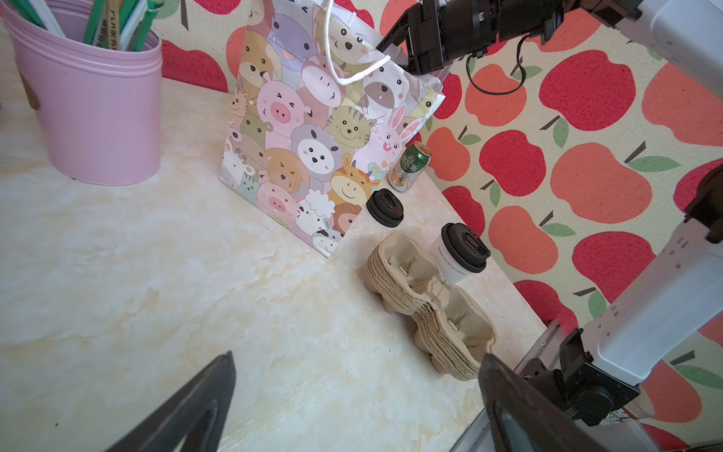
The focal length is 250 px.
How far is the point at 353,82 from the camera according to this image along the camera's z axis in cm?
26.4

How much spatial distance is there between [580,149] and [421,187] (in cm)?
37.8

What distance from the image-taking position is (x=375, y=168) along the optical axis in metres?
0.308

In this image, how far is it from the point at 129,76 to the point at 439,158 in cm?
82.1

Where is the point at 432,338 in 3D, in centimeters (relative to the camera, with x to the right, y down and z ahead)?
(10.4, 15.0, 34.5)

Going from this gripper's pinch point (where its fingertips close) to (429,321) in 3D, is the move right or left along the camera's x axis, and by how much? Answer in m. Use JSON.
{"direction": "right", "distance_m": 0.103}

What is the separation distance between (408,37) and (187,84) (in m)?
0.456

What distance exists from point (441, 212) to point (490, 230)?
176mm

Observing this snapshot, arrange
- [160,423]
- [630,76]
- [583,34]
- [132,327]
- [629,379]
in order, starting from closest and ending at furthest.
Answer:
[160,423] < [132,327] < [629,379] < [630,76] < [583,34]

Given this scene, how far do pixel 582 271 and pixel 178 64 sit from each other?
1.005 m

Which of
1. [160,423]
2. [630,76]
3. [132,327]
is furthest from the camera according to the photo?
[630,76]

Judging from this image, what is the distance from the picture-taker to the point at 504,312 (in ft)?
1.850

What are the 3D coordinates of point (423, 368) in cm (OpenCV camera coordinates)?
(10.0, 20.4, 37.5)

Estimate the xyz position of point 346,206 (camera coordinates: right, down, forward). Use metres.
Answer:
(-0.013, -0.019, 0.348)

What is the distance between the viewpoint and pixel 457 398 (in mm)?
370

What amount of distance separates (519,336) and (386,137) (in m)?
0.511

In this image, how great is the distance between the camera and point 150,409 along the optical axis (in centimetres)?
21.5

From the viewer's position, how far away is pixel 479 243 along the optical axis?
42.9 centimetres

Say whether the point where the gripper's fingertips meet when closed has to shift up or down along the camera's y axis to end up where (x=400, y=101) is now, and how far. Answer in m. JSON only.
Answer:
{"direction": "up", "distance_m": 0.165}

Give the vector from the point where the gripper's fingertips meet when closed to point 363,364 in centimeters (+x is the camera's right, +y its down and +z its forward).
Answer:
(1.1, 12.5, 23.7)

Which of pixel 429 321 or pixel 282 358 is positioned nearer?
pixel 282 358

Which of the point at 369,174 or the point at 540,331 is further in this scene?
the point at 540,331

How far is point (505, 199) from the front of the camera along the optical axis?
730mm

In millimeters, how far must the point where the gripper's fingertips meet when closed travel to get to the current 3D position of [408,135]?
236

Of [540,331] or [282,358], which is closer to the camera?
[282,358]

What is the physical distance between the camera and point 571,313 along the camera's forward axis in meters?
0.631

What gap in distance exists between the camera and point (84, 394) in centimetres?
20.2
